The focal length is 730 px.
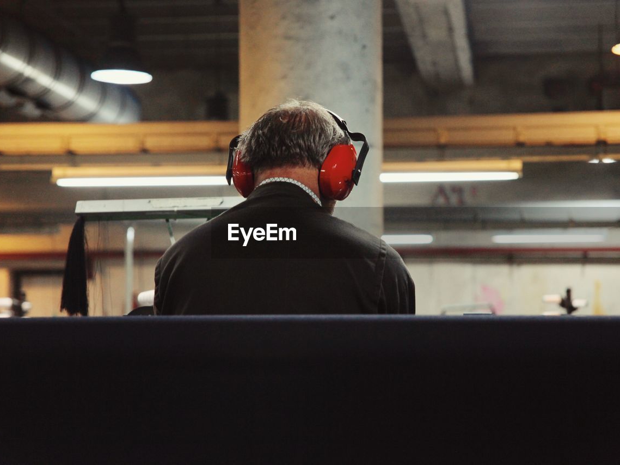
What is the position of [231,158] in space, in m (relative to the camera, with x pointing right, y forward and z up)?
(-0.21, 1.95, 0.20)

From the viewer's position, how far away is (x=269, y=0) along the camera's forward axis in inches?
151

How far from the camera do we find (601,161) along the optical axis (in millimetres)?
9673

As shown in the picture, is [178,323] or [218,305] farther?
[218,305]

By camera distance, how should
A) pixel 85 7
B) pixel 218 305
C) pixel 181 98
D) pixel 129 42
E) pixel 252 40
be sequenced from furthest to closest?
pixel 181 98 > pixel 85 7 > pixel 129 42 > pixel 252 40 > pixel 218 305

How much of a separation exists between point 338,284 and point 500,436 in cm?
70

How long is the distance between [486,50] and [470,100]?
75 centimetres

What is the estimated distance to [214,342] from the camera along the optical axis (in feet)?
2.26

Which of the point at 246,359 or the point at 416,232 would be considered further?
the point at 416,232

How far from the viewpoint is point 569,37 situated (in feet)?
33.1

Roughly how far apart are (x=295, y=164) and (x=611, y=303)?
51.5 feet

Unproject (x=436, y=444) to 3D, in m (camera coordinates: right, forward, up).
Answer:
(0.13, 0.74, -0.21)

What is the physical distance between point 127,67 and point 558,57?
275 inches

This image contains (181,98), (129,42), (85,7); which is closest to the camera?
(129,42)

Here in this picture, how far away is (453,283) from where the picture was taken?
16.3 m

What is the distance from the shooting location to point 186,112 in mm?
11430

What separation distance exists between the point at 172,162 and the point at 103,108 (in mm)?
1208

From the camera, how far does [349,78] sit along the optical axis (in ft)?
12.5

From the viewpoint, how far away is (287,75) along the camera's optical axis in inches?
149

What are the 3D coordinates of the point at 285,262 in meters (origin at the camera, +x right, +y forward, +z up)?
(-0.05, 1.40, -0.06)

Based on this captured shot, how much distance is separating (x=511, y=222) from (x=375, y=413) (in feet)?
47.1

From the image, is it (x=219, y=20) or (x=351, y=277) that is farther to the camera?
(x=219, y=20)

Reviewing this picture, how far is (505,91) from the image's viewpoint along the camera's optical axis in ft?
35.6
